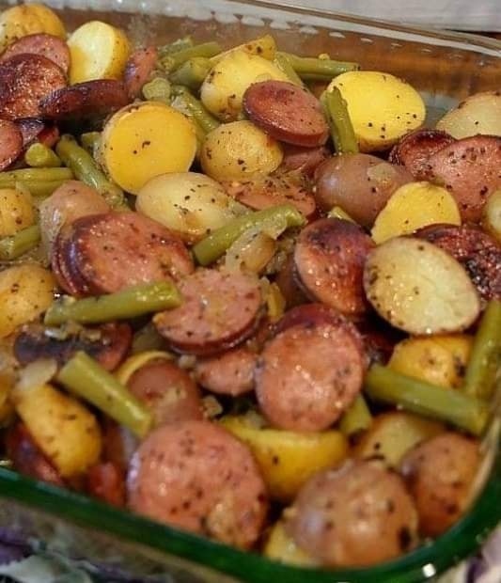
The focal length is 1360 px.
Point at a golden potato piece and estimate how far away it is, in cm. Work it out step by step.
Pixel: (289, 454)
Opposite edges: (221, 423), (339, 463)
Apparent span = √((339 − 221)² + (463 − 423)²) = 125 px
Real span ≈ 3.5 cm
Distance = focal length × real span / apparent span = 1360 × 3.5 / 125 = 38.1 cm
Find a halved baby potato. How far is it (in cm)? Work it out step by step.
Pixel: (419, 288)
Opposite edges: (367, 258), (476, 319)
Apparent span = √((476 − 367)² + (319 − 258)²) = 125 px
Real span ≈ 3.7 cm
Distance = focal length × real span / apparent span = 1360 × 3.7 / 125 = 40.3 cm
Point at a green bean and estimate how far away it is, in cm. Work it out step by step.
Pixel: (115, 305)
Opposite edges: (45, 316), (179, 293)
Apparent span = √((179 − 45)² + (316 − 293)²) = 136 px
Real span ≈ 4.0 cm
Distance = focal length × real span / apparent span = 1360 × 4.0 / 136 = 40.0 cm
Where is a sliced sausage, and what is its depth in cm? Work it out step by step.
Pixel: (199, 482)
Opposite edges: (137, 450), (264, 516)
Apparent span = √((264 − 137)² + (516 − 450)²) = 143 px
Real span ≈ 3.8 cm
Distance = focal length × real span / apparent span = 1360 × 3.8 / 143 = 36.1 cm
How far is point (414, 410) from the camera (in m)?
0.38
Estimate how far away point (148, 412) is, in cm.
38.1
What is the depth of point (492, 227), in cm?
44.9
